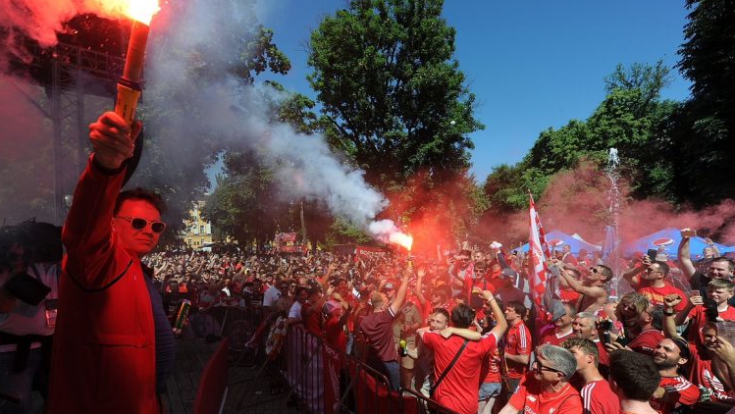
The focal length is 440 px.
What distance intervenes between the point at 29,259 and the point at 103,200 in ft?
10.0

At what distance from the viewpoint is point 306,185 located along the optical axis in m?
21.7

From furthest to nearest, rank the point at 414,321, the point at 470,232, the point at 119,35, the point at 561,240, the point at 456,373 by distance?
the point at 470,232 > the point at 561,240 > the point at 119,35 > the point at 414,321 > the point at 456,373

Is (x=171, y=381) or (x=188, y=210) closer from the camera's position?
(x=171, y=381)

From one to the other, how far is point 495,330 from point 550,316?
185 cm

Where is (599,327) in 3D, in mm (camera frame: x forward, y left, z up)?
(4314, -2283, -1184)

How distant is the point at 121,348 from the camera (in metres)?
1.82

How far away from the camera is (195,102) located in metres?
15.2

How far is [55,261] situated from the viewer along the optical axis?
373cm

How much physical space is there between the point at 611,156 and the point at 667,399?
31.0 meters

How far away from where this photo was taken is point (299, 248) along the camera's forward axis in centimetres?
3027

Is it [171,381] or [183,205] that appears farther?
[183,205]

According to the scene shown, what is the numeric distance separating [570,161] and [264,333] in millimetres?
32418

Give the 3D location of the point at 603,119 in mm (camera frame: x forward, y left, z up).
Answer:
(34335, -18486, 6897)

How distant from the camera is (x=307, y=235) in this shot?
5233 centimetres

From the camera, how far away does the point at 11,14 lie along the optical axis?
5783mm

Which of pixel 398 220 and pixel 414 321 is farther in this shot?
pixel 398 220

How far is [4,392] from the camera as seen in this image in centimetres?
351

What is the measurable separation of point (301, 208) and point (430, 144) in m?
15.8

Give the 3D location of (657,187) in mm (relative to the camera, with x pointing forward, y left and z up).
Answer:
(25498, -16949, 1120)

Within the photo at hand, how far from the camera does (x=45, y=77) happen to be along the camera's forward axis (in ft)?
32.4

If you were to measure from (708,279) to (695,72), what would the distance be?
20.1 m

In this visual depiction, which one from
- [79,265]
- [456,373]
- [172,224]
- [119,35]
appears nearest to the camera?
[79,265]
